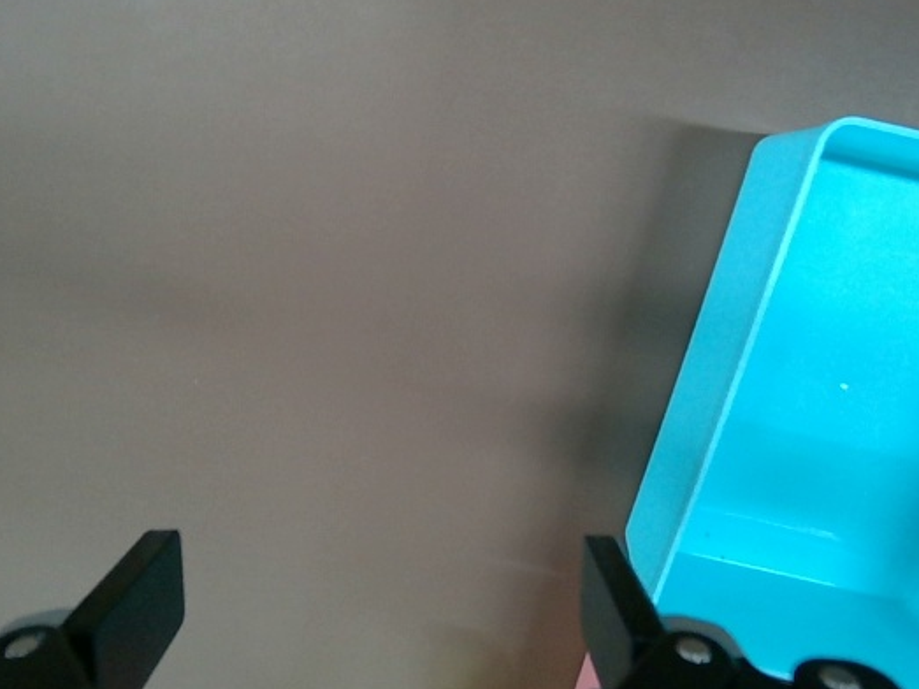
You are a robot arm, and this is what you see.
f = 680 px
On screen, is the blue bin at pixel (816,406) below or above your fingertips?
above
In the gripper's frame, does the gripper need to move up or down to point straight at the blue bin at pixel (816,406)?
down
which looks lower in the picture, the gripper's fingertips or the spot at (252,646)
the spot at (252,646)
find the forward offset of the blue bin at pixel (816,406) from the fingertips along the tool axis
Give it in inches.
about 11.8 inches
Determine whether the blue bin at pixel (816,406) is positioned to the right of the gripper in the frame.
yes
